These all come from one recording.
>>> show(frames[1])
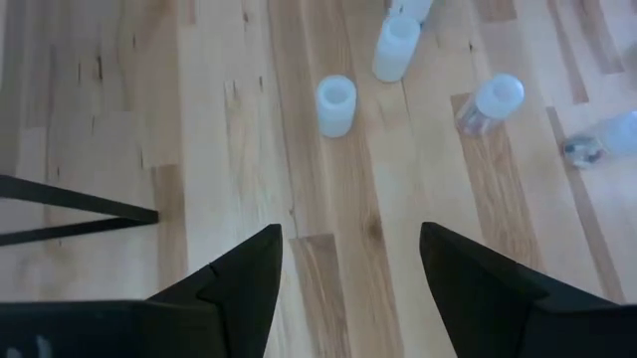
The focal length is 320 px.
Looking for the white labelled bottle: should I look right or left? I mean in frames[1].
Right

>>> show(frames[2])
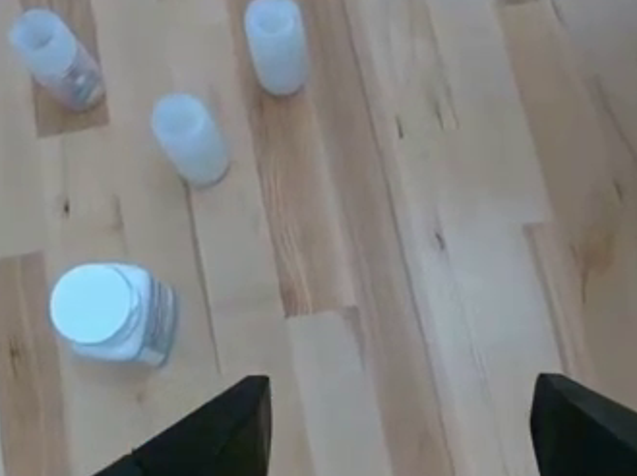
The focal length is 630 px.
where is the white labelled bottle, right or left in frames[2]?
Left

